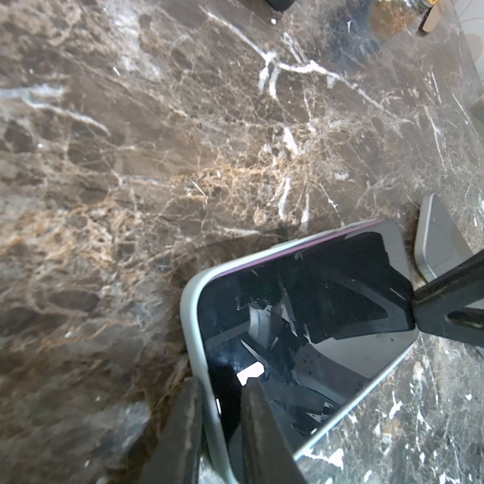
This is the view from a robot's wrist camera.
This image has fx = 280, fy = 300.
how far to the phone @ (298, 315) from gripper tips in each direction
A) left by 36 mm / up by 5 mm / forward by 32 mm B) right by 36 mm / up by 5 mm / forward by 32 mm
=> B) right by 36 mm / up by 5 mm / forward by 32 mm
